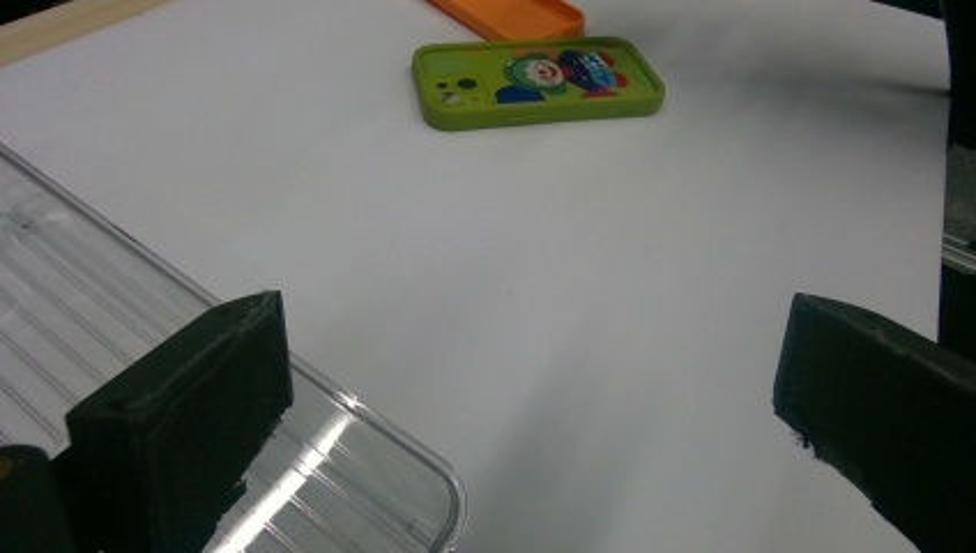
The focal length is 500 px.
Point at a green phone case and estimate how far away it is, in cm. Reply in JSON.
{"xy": [565, 79], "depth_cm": 30.3}
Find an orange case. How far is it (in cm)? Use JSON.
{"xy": [493, 24], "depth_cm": 36.1}
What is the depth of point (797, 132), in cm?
30.8
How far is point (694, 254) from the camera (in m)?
0.237
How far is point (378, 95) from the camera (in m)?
0.297
